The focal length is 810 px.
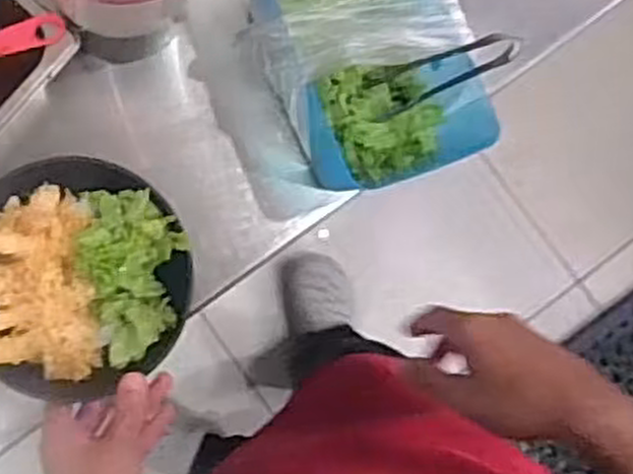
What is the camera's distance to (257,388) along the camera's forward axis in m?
1.552

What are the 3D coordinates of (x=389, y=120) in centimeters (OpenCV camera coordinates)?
(5.7, -9.8, 69.4)

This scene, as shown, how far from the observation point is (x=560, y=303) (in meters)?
1.721

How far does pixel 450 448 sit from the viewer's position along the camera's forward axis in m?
0.727

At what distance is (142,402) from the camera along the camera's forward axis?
0.595m

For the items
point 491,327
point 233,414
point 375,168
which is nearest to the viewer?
point 491,327

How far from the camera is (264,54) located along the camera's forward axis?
0.654 meters

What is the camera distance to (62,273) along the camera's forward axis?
60.3 centimetres

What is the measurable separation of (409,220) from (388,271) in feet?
0.386

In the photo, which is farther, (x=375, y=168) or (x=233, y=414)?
(x=233, y=414)

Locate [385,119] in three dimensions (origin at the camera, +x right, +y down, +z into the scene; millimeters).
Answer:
(54, -98, 692)

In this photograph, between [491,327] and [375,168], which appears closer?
[491,327]

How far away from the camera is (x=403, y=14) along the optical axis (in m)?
0.625

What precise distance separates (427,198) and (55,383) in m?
1.188

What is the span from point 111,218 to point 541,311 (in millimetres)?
1218

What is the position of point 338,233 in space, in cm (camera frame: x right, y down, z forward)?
(4.1, -0.9, 182.2)

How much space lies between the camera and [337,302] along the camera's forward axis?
1506mm

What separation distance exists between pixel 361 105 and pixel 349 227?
1134 millimetres

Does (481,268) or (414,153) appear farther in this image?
(481,268)

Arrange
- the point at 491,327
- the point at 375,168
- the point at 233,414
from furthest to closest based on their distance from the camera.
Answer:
the point at 233,414 → the point at 375,168 → the point at 491,327

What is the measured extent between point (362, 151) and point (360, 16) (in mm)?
115

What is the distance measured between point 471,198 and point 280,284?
413 millimetres

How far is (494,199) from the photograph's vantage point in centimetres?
169.2
